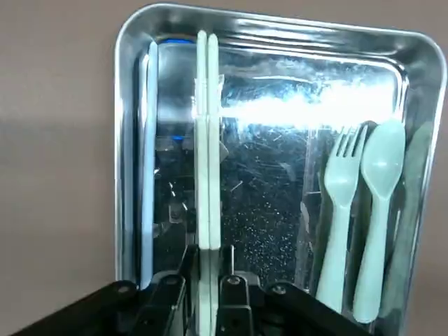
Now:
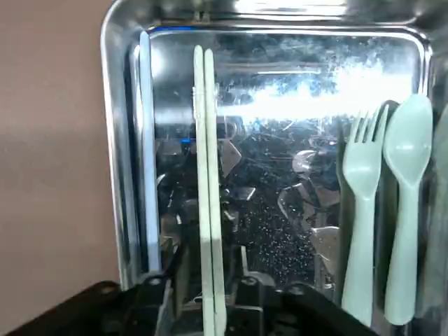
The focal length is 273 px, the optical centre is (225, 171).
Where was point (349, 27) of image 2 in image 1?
[338, 54]
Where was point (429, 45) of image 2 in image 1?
[406, 76]
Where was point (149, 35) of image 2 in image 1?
[158, 45]
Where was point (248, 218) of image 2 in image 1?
[236, 218]
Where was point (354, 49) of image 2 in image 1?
[341, 73]
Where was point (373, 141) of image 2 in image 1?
[352, 156]
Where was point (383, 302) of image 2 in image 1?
[352, 302]
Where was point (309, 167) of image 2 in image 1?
[294, 176]
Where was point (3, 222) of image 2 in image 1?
[6, 206]
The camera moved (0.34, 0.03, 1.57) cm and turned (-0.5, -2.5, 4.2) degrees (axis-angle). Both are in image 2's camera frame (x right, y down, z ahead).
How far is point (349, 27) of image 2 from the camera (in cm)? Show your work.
Match in image 1: (338, 54)
Lens distortion: small
With the camera's turn undone = (338, 54) rotated by (0.5, 2.5, -4.2) degrees = (343, 40)
Disparity in y = 40 - 27 = 13 px
Pixels from centre = 40 - 171 = -131 px
Depth = (focal length * move down - pixels from centre * move ahead) / disparity = (273 * 0.03 - (-131) * 1.57) / 13 = (8.19 - (-205.67)) / 13 = 213.86 / 13 = 16.5 cm
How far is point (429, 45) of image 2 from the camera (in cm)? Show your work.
Match in image 1: (406, 76)
Lens distortion: small
With the camera's turn undone = (406, 76) rotated by (0.5, 2.5, -4.2) degrees = (416, 56)
Disparity in x = 416 - 429 = -13 px
Pixels from centre = 416 - 225 = 191 px
Depth = (focal length * move right - pixels from centre * move ahead) / disparity = (273 * 0.34 - 191 * 1.57) / (-13) = (92.82 - 299.87) / (-13) = -207.05 / (-13) = 15.9 cm
